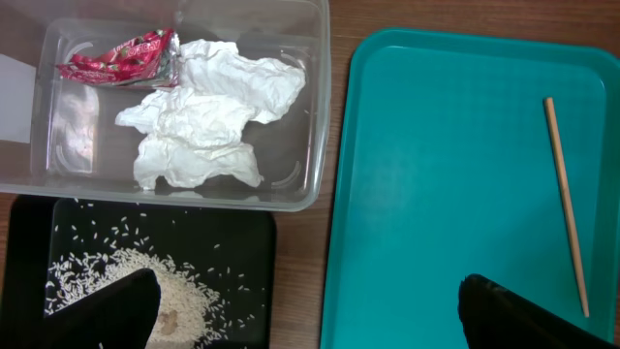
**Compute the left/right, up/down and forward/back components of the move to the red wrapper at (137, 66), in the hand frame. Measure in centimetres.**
17.7 cm left, 3.2 cm up, 26.3 cm forward.

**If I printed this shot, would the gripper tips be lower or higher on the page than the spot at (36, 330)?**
Higher.

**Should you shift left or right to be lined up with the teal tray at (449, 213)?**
Right.

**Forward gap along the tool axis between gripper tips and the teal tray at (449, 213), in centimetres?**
22.4 cm.

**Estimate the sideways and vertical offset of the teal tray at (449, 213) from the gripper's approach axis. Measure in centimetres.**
15.3 cm right, 11.9 cm down.

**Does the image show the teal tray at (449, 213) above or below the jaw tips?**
Above.

